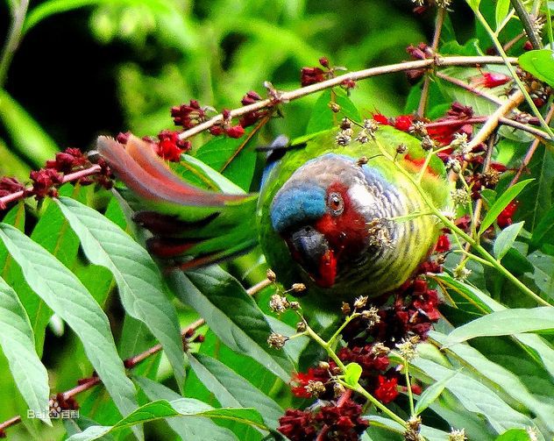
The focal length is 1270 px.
What depth does the camera see the parrot near x=296, y=209 at?
0.467 m
Is the parrot near x=296, y=209 more than 0.08 m wide, edge to edge?
nope
The sunlit leaf near x=129, y=276 — real length?
0.071 m
Find the depth of the sunlit leaf near x=129, y=276.
0.412 m
